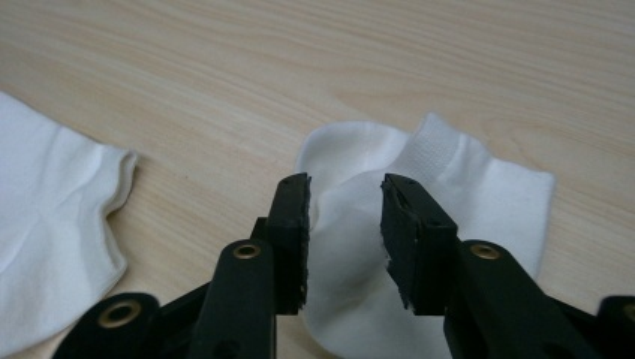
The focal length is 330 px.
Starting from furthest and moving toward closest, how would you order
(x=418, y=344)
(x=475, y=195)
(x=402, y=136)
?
1. (x=402, y=136)
2. (x=475, y=195)
3. (x=418, y=344)

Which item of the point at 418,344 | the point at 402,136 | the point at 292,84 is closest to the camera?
the point at 418,344

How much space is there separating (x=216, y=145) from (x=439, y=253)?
12.3 cm

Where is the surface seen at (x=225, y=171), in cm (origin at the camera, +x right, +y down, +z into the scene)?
(-4.3, -0.4, 15.3)

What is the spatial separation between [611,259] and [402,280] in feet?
0.346

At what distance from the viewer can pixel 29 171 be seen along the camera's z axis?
0.156 meters

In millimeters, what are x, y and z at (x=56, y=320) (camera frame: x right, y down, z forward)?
(-98, 53, 122)

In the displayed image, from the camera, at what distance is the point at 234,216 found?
142 millimetres

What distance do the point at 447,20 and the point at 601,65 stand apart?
0.088m

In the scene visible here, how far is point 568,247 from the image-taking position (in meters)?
0.130

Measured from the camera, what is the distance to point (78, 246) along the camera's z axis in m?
0.135

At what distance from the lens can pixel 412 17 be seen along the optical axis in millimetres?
207

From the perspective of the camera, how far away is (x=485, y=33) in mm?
197

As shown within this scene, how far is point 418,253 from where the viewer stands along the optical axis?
0.232ft

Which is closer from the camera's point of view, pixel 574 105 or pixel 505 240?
pixel 505 240

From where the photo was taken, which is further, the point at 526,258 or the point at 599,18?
the point at 599,18

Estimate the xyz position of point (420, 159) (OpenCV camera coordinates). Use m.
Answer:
(0.038, -0.007, 0.120)

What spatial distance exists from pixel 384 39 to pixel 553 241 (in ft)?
0.459

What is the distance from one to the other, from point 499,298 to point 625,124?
0.543ft

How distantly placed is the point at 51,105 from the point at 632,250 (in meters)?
0.285

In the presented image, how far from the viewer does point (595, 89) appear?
0.171 metres

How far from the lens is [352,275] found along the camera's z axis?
11.2 cm

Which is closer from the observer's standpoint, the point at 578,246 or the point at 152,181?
the point at 578,246
